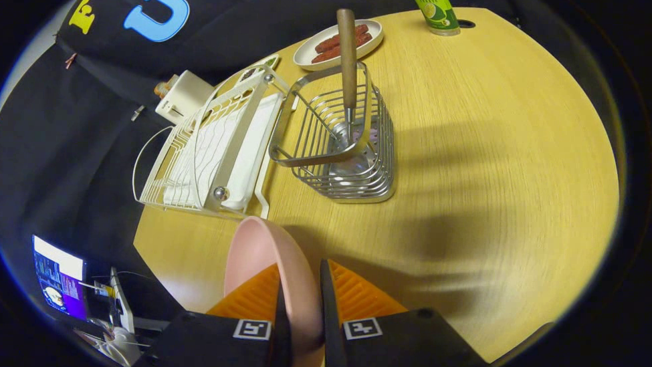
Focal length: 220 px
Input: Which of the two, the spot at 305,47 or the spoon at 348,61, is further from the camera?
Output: The spot at 305,47
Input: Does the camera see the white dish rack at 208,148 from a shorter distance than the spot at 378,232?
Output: No
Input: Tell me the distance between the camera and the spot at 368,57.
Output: Roughly 30.7 cm
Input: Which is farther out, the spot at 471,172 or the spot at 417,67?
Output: The spot at 417,67
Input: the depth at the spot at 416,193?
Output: Roughly 18.7 cm
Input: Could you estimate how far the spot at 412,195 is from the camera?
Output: Roughly 18.8 cm
